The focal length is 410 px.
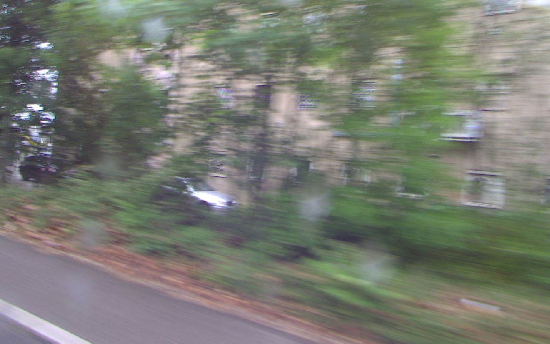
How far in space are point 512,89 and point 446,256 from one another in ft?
8.72

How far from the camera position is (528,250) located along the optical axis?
4.73m

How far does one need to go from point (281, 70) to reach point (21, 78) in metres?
6.25

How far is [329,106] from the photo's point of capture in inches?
244

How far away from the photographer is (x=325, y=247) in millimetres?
5021

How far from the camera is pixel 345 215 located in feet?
15.4

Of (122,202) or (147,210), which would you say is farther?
(122,202)

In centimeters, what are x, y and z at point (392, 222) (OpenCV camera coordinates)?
(148, 62, 543)

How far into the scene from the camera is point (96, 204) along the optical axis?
245 inches

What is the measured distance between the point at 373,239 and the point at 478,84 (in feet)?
7.19

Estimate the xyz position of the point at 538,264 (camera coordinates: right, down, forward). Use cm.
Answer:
(285, 97, 476)

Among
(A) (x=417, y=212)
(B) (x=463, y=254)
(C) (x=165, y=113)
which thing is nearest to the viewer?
(B) (x=463, y=254)

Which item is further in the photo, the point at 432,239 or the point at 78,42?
the point at 78,42

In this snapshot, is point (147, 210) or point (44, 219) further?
point (44, 219)

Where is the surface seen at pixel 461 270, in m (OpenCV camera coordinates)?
(2.19, 1.13, 5.12)

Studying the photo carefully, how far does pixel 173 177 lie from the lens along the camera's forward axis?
20.7 feet

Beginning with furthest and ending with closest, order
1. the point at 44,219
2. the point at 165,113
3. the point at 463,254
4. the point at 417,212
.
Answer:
the point at 165,113 → the point at 44,219 → the point at 417,212 → the point at 463,254

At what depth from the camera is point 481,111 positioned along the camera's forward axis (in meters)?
6.54

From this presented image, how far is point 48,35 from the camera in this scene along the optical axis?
6725 mm

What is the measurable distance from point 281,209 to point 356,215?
1041 mm

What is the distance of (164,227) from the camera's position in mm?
5719

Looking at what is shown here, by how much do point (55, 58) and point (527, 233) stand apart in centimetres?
790

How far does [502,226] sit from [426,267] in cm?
115
